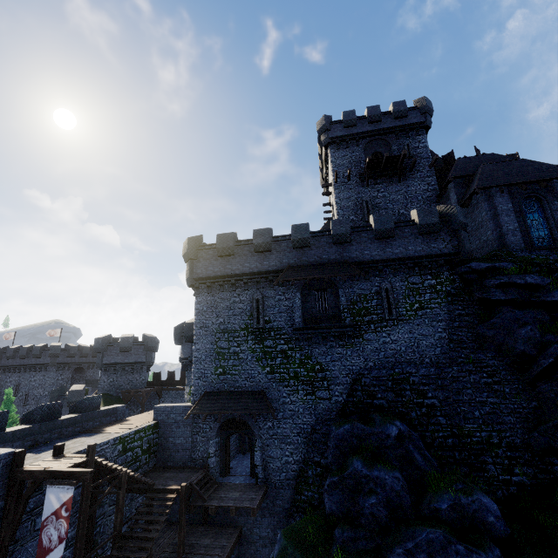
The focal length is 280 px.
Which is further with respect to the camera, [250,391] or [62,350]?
[62,350]

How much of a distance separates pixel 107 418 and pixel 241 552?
1235 centimetres

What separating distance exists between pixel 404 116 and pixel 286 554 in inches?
1409

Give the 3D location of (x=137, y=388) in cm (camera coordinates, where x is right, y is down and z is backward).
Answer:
(-1769, 1367, -3484)

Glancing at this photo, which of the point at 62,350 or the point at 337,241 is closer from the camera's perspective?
the point at 337,241

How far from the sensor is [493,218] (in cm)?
1948

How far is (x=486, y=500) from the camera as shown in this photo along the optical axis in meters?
12.6

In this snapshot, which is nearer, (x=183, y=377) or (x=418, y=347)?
(x=418, y=347)

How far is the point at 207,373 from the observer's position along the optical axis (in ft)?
66.8

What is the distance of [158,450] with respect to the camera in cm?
1947

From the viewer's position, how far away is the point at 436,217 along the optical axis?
19.4 metres

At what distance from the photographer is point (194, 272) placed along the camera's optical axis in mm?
22297

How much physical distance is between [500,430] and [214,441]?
17331mm

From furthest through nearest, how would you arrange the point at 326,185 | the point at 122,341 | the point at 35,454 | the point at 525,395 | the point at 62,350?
the point at 62,350 → the point at 122,341 → the point at 326,185 → the point at 525,395 → the point at 35,454

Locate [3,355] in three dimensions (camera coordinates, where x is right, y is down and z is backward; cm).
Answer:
(-4529, 1256, -4594)

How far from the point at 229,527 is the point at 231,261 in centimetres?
1746

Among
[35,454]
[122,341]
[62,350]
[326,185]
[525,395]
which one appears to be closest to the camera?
[35,454]

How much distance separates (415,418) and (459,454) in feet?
8.83

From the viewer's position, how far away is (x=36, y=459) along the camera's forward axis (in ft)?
41.9

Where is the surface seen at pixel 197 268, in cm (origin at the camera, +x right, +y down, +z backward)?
(-653, -87, -2236)

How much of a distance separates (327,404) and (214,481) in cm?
859

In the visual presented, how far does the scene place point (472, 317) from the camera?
712 inches

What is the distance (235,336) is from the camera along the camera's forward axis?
20.7 metres
